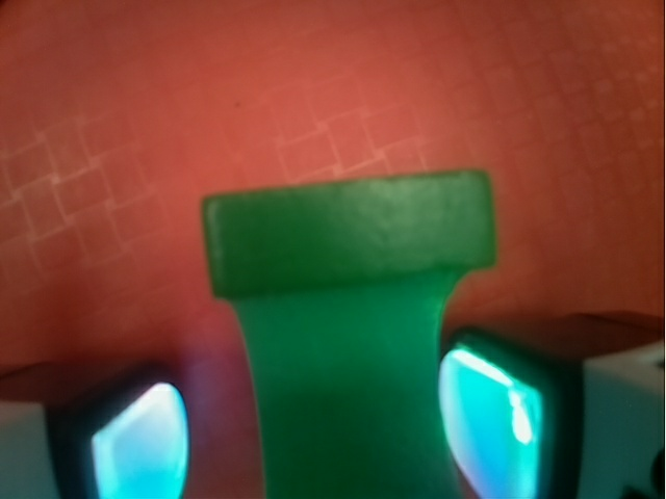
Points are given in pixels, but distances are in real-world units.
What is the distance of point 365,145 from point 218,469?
71mm

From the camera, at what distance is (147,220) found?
0.06 m

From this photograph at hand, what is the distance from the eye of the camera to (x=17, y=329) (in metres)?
0.06

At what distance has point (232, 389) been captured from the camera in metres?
0.07

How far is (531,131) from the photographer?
7.2 centimetres

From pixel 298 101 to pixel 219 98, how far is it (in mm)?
15

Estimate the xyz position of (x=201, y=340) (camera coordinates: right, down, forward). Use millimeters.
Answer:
(-22, 17, 65)

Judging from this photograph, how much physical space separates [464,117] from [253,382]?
0.225ft

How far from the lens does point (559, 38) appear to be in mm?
73

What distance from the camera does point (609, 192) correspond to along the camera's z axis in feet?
0.24

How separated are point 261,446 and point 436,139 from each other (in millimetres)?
71

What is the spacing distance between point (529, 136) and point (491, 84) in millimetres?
14

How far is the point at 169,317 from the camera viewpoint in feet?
0.21

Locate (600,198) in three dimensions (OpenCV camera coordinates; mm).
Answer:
(65, -13, 74)

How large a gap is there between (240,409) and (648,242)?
101mm

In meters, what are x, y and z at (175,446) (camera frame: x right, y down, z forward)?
(-0.026, 0.035, 0.061)

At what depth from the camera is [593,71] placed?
0.07 metres

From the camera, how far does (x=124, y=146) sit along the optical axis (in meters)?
0.06
